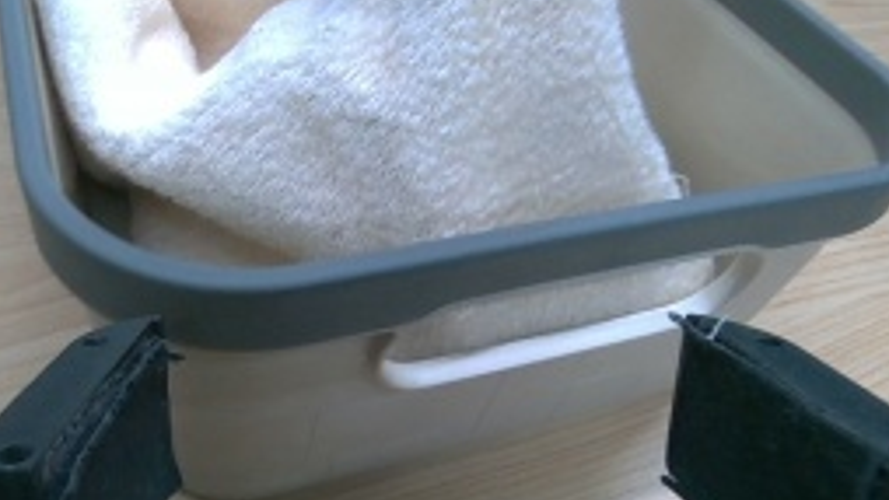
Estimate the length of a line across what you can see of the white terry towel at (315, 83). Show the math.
Physical size ≈ 11.7 cm
Edge pixels: (57, 83), (635, 83)
Size in pixels = 635 - 57 = 578 px
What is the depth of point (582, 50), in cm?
13.1
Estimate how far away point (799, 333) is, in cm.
24.6
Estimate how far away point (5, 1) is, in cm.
15.0
